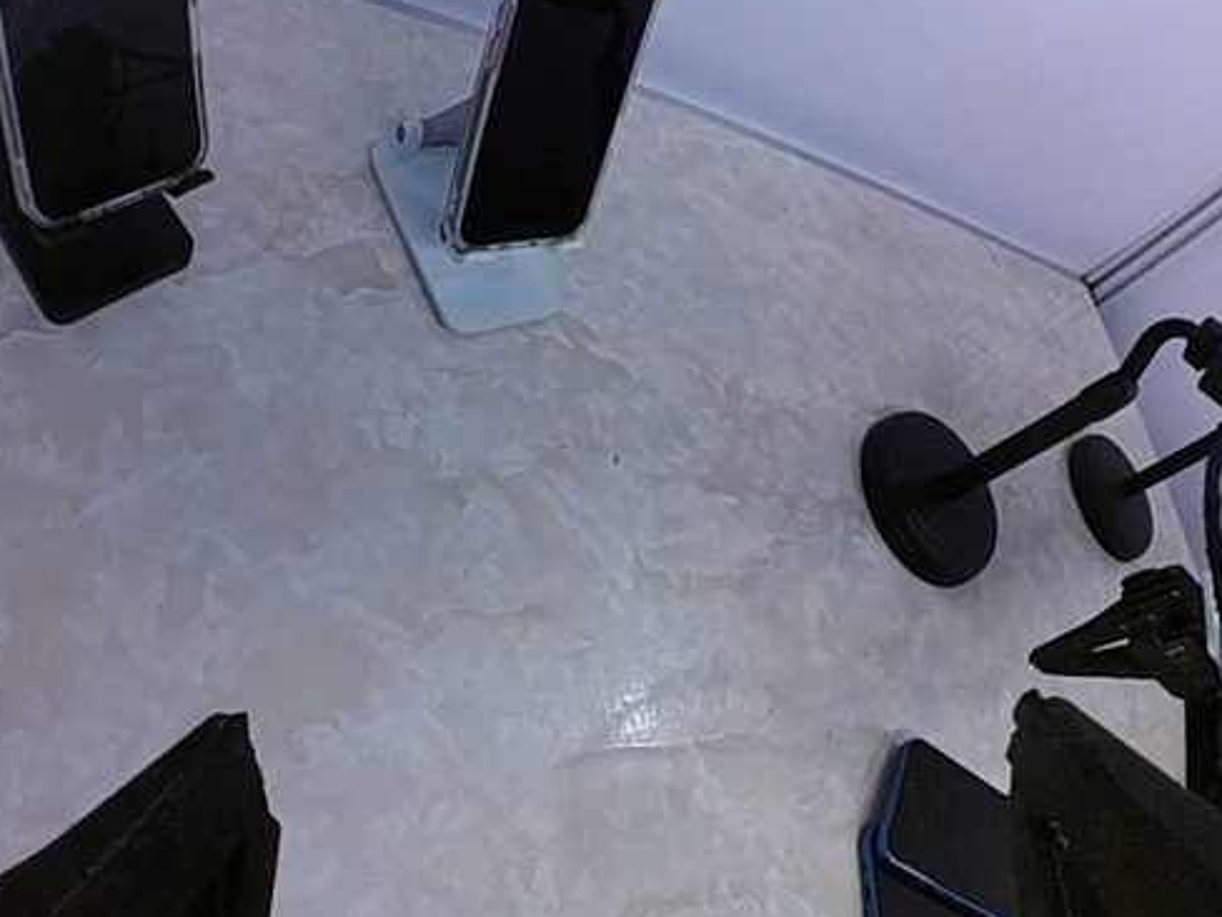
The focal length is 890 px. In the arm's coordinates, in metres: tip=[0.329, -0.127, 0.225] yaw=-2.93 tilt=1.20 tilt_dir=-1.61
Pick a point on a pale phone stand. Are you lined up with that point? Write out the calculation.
Pale phone stand: at (492, 289)
Spot straight below the gripper: (275, 841)
Offset right in the picture ≈ 0.055 m
Offset up in the picture ≈ 0.248 m
Picture right, in the arm's axes = (cos(yaw), sin(yaw)) = (cos(-2.93), sin(-2.93)) = (-0.978, -0.210)
Picture up, in the arm's axes = (-sin(yaw), cos(yaw)) = (0.210, -0.978)
Move = offset right * picture right + offset up * picture up = 0.055 * (-0.978, -0.210) + 0.248 * (0.210, -0.978) = (-0.002, -0.254) m
Target = tip + move = (0.329, -0.127) + (-0.002, -0.254) = (0.327, -0.381) m
Length of the move = sqrt((-0.002)^2 + (-0.254)^2) = 0.254 m
Lined up (within 0.02 m)? 0.254 >= 0.02, so no
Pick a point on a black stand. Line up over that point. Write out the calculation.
Black stand: at (81, 266)
Spot straight below the gripper: (275, 841)
Offset right in the picture ≈ -0.119 m
Offset up in the picture ≈ 0.186 m
Picture right, in the arm's axes = (cos(yaw), sin(yaw)) = (cos(-2.93), sin(-2.93)) = (-0.978, -0.210)
Picture up, in the arm's axes = (-sin(yaw), cos(yaw)) = (0.210, -0.978)
Move = offset right * picture right + offset up * picture up = -0.119 * (-0.978, -0.210) + 0.186 * (0.210, -0.978) = (0.155, -0.157) m
Target = tip + move = (0.329, -0.127) + (0.155, -0.157) = (0.484, -0.284) m
Length of the move = sqrt(0.155^2 + (-0.157)^2) = 0.221 m
Lined up before the move (within 0.02 m)? 0.221 >= 0.02, so no
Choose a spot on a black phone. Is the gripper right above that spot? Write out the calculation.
Black phone: at (942, 843)
Spot straight below the gripper: (275, 841)
Offset right in the picture ≈ 0.305 m
Offset up in the picture ≈ 0.007 m
Picture right, in the arm's axes = (cos(yaw), sin(yaw)) = (cos(-2.93), sin(-2.93)) = (-0.978, -0.210)
Picture up, in the arm's axes = (-sin(yaw), cos(yaw)) = (0.210, -0.978)
Move = offset right * picture right + offset up * picture up = 0.305 * (-0.978, -0.210) + 0.007 * (0.210, -0.978) = (-0.297, -0.071) m
Target = tip + move = (0.329, -0.127) + (-0.297, -0.071) = (0.032, -0.198) m
Length of the move = sqrt((-0.297)^2 + (-0.071)^2) = 0.305 m
Lined up (within 0.02 m)? 0.305 >= 0.02, so no
